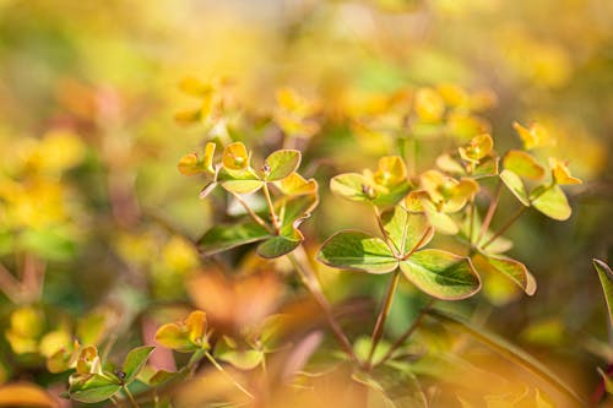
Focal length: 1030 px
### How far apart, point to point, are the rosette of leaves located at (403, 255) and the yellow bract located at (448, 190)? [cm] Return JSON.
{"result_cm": 1.7}

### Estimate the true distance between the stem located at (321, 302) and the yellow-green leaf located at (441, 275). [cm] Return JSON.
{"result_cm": 3.4}

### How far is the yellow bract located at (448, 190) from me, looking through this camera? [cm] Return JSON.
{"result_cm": 22.3}

